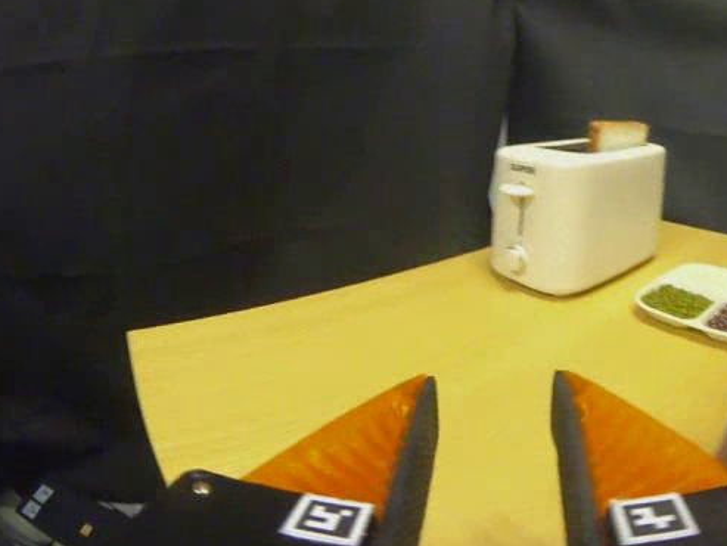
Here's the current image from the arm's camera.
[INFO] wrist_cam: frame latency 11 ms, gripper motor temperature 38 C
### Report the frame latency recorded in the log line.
The frame latency is 11 ms.

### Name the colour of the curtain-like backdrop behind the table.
The backdrop is black.

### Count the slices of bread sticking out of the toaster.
Just one

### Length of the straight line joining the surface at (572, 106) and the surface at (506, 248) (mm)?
453 mm

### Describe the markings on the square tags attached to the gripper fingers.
The tags have black and white blocky patterns, like printed fiducial markers.

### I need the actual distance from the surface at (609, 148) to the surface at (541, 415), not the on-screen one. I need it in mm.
304 mm

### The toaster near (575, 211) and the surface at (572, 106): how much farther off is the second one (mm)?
334 mm

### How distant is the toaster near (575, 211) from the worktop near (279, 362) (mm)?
296 mm

